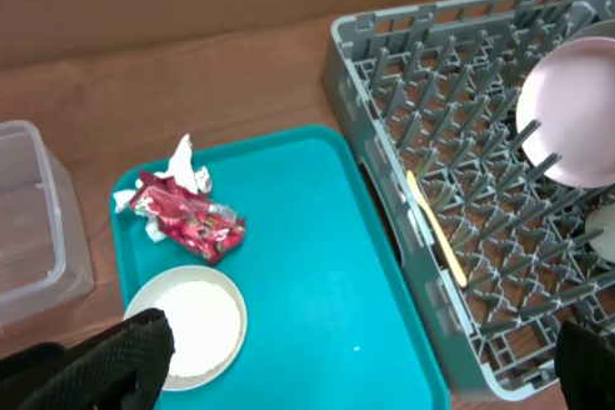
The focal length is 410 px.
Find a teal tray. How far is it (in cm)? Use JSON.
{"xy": [336, 355], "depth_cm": 45.6}
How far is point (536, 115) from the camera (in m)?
0.566
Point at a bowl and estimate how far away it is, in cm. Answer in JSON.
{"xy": [593, 94], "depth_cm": 51.9}
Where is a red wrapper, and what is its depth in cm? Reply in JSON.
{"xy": [201, 223], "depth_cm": 44.5}
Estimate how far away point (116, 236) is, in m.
0.463
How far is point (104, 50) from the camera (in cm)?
58.5
